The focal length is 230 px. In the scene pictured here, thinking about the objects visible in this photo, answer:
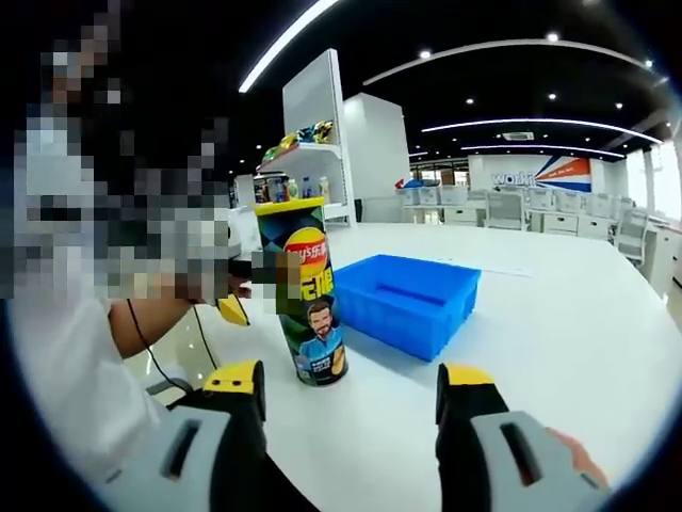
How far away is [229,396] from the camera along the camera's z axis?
0.065 m

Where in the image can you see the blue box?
(410,300)

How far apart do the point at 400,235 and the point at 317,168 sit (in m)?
0.794

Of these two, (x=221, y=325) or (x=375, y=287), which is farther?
(x=375, y=287)

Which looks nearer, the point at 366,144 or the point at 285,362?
the point at 285,362

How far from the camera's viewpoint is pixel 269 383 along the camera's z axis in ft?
0.782

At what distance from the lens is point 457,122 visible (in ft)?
13.078

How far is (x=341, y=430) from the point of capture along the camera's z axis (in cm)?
17.0

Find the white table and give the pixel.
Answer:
(575, 331)

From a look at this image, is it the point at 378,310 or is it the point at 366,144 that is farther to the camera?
the point at 366,144

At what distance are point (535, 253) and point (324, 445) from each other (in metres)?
0.764

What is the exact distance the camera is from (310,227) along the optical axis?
0.601ft

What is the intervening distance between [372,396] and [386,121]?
11.873ft

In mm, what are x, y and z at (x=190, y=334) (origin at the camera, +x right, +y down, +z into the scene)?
(-331, 157, 352)

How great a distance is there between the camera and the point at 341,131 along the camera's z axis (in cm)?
126.1

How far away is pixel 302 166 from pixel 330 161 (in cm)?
28.1

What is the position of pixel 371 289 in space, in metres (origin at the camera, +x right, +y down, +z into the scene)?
(0.039, 0.067, 0.467)

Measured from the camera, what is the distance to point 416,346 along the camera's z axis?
0.257m

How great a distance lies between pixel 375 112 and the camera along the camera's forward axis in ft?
9.279
